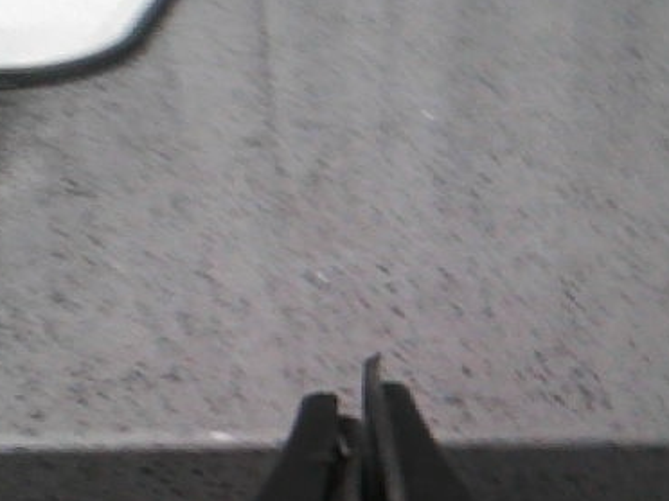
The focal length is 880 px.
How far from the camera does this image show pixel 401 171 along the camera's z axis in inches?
11.75

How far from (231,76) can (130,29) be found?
0.210 ft

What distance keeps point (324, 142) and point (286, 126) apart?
0.067 feet

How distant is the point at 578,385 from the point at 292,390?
68 millimetres

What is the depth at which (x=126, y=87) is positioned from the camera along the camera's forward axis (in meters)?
0.369

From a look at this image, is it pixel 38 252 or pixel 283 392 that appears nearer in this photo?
pixel 283 392

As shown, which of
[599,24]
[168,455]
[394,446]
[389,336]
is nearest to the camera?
[394,446]

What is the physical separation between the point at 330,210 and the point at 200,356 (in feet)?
0.245

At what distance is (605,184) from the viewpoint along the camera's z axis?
0.285 metres

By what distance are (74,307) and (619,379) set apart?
0.144 meters

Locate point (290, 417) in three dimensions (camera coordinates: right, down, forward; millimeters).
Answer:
(-10, 38, 206)

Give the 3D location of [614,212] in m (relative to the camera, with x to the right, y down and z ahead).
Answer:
(0.086, -0.012, 0.271)

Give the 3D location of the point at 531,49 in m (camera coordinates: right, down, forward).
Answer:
(0.086, -0.088, 0.382)

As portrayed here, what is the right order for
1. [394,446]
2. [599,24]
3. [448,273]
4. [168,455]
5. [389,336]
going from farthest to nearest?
1. [599,24]
2. [448,273]
3. [389,336]
4. [168,455]
5. [394,446]

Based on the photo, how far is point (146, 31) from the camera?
0.420 m

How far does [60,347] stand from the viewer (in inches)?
9.12

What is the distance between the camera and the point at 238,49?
1.311 ft

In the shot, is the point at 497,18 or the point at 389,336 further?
the point at 497,18

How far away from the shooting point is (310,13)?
433 millimetres

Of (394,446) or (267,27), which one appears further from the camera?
(267,27)

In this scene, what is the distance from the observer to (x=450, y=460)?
199 millimetres

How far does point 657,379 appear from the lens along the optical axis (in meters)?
0.210

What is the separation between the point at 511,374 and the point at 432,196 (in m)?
0.085
